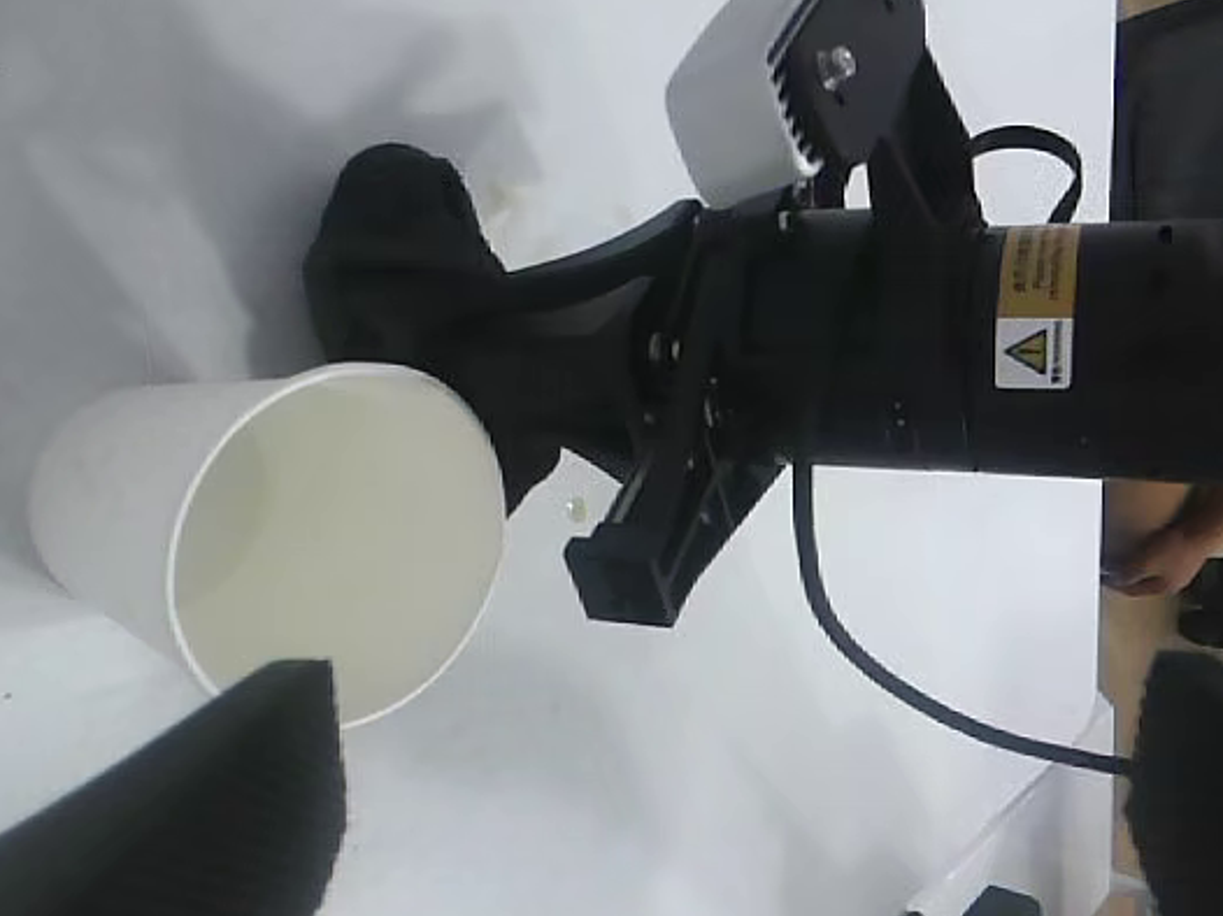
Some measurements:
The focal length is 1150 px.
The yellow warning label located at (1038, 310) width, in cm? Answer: approximately 1.4 centimetres
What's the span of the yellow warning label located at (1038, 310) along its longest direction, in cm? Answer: approximately 3.2 centimetres
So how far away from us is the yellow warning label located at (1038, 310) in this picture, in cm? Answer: approximately 21.8 centimetres
